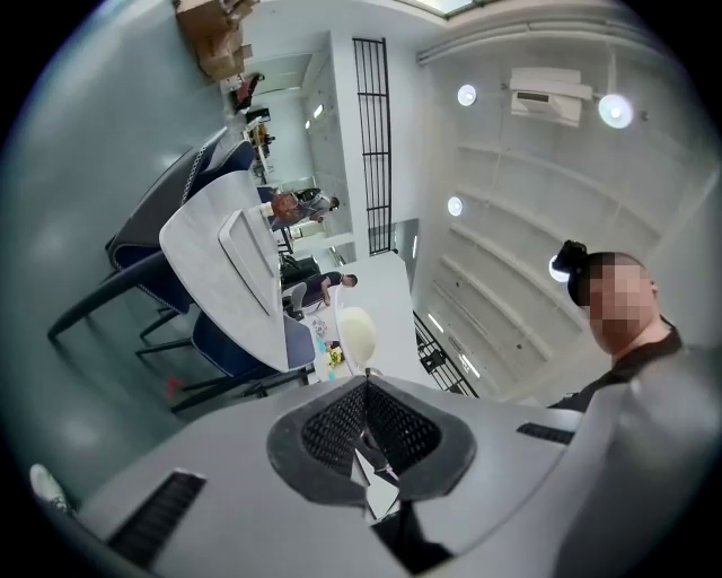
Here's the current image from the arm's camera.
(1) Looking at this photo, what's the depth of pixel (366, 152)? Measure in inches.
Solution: Roughly 140.0 inches.
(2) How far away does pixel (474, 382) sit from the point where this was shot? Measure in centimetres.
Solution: Roughly 526.0 centimetres from the viewpoint.
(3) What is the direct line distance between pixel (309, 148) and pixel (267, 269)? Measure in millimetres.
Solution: Straight line: 6049 millimetres.
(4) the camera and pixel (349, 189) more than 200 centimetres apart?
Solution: yep
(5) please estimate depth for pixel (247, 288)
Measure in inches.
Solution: About 20.1 inches.
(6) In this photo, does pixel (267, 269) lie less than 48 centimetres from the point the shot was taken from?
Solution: nope
